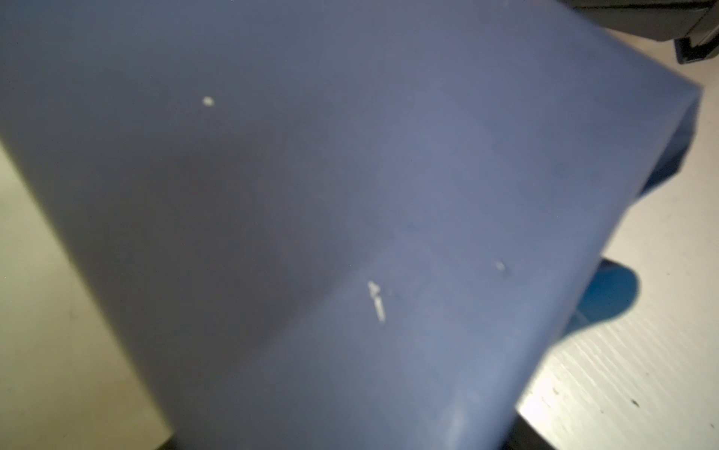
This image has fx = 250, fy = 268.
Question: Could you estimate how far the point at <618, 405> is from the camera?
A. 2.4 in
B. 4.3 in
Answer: B

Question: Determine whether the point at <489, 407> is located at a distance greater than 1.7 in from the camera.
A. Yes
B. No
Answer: A

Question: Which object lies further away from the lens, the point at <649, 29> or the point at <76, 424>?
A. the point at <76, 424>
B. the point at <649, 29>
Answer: B

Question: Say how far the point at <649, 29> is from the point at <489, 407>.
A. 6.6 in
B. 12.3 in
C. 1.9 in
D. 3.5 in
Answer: A

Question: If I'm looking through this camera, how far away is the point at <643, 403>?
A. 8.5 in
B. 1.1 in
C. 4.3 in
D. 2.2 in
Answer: C

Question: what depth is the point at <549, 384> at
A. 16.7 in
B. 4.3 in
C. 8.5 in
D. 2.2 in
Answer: B

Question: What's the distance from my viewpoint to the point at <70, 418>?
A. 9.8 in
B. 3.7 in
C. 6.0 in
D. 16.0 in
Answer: B

